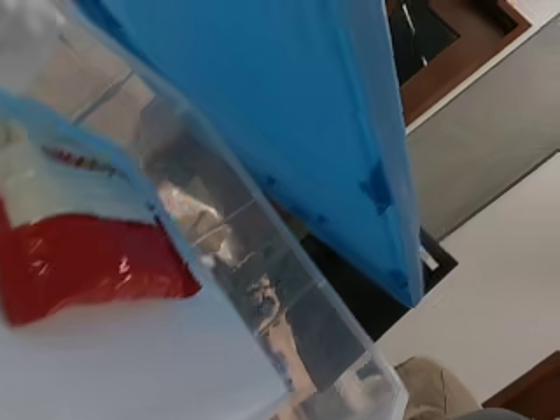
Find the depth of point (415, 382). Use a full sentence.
From the lens, point (415, 382) is about 190.1 centimeters away.
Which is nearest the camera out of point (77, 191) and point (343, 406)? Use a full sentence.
Of point (77, 191) and point (343, 406), the lower depth value goes to point (77, 191).
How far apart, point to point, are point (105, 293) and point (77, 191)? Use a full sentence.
The direct distance between point (105, 293) and point (77, 191) works out to 4.5 centimeters.
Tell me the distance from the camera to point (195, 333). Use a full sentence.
The scene depth at point (195, 333) is 27.8 centimeters.
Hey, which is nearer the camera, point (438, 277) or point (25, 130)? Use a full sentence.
Depth-wise, of point (438, 277) and point (25, 130), the nearer is point (25, 130).
